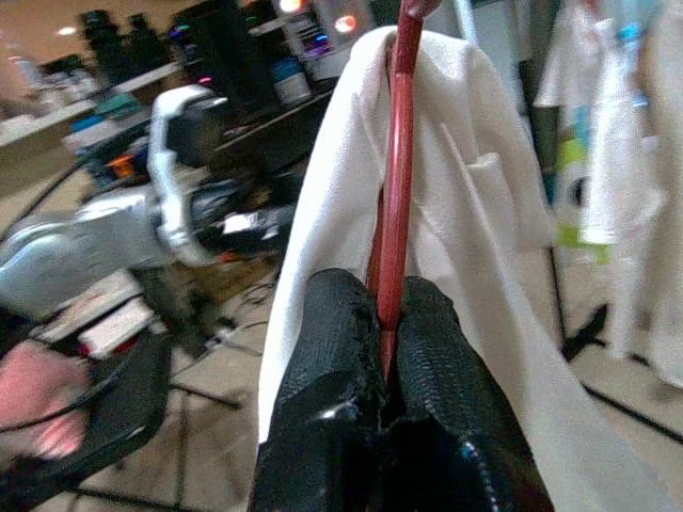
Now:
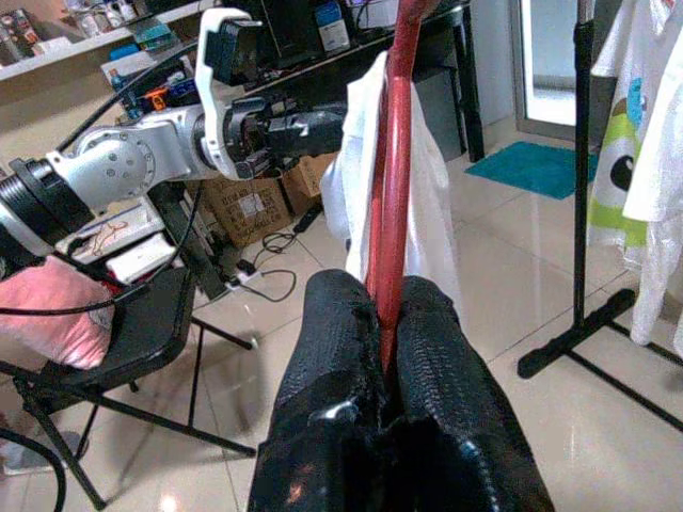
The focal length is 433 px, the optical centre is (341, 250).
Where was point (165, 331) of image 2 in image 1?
[145, 405]
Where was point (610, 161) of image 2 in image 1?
[567, 185]
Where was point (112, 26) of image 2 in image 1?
[74, 99]
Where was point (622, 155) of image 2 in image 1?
[577, 178]
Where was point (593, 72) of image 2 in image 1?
[536, 104]
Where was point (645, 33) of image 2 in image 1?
[577, 67]
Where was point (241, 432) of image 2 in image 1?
[235, 501]
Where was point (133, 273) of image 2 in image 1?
[110, 344]
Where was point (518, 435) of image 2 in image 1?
on the gripper
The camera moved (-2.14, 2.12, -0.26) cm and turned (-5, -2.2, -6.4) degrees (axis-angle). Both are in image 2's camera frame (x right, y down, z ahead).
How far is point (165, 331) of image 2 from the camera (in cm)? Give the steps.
Match in image 1: (145, 405)
Lens distortion: small
Corrected for the turn = (145, 405) rotated by (5, 2.2, 6.4) degrees = (156, 341)
Parallax in y = 341 - 331 = 10 px
Pixels from centre = 341 - 250 = 91 px
Depth = (focal length × move down - pixels from centre × move ahead) / parallax = (433 × 2.12 - 91 × (-0.26)) / 10 = (917.96 - (-23.66)) / 10 = 941.62 / 10 = 94.2 cm
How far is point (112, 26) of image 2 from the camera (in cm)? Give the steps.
Match in image 1: (74, 99)
Lens distortion: small
Corrected for the turn = (74, 99) rotated by (5, 2.2, 6.4) degrees = (108, 30)
Parallax in x = 108 - 112 = -4 px, too small to triangulate
Depth ≈ 164.3 cm
